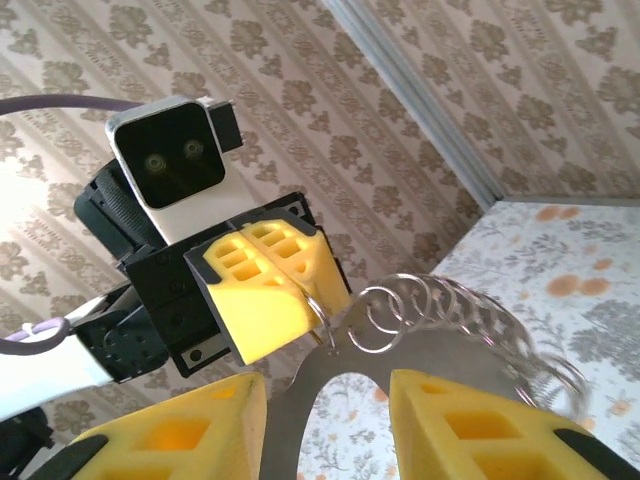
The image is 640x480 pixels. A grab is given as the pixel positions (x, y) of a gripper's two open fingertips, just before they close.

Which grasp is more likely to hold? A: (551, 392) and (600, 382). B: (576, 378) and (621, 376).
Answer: A

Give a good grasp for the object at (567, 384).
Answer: [[555, 381], [596, 379]]

